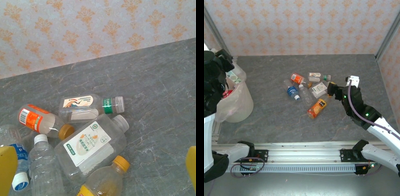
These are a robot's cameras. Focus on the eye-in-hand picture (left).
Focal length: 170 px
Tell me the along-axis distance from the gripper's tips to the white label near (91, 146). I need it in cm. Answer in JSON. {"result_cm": 19.1}
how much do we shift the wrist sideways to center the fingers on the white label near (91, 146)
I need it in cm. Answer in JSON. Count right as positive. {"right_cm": -2.0}
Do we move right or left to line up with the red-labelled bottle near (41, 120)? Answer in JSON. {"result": "left"}
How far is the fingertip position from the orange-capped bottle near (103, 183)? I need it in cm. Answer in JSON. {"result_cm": 23.1}
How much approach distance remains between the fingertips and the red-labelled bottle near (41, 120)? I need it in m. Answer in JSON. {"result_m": 0.270}
